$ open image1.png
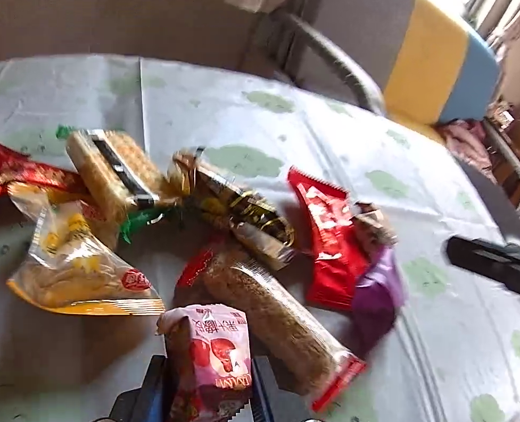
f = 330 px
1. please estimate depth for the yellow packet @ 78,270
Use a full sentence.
The camera is separated from the yellow packet @ 78,270 by 129 mm.
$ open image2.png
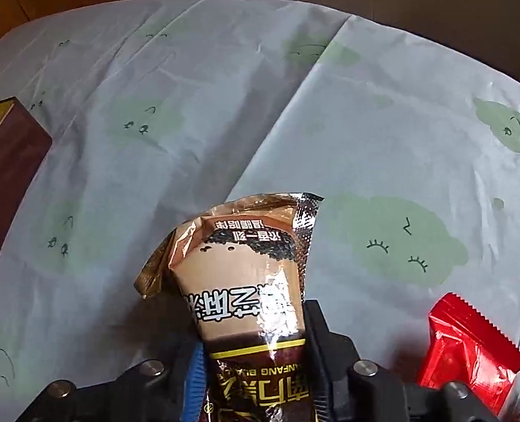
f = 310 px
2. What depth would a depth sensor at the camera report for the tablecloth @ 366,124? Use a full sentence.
The camera sees the tablecloth @ 366,124 at a depth of 174 mm.
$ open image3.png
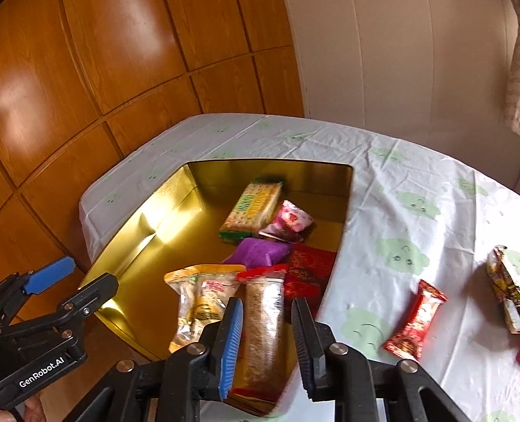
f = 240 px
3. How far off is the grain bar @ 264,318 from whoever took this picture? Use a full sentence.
Along the camera's viewing axis, the grain bar @ 264,318 is 167 mm out.
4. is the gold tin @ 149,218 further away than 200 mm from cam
yes
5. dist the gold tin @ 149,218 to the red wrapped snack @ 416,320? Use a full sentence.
Measured point to point, the gold tin @ 149,218 and the red wrapped snack @ 416,320 are 362 mm apart.
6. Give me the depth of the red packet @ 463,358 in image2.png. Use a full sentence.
The red packet @ 463,358 in image2.png has a depth from the camera of 99 mm.
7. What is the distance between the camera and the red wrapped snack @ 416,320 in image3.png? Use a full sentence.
The depth of the red wrapped snack @ 416,320 in image3.png is 156 mm.
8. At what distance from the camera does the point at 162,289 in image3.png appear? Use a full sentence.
Seen from the camera, the point at 162,289 in image3.png lies at a depth of 259 mm.
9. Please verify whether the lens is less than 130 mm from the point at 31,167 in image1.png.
no
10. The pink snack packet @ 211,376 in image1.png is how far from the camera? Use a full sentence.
The depth at the pink snack packet @ 211,376 in image1.png is 82 mm.
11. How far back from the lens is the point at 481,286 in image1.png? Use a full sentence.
Relative to the camera, the point at 481,286 in image1.png sits at a depth of 333 mm.
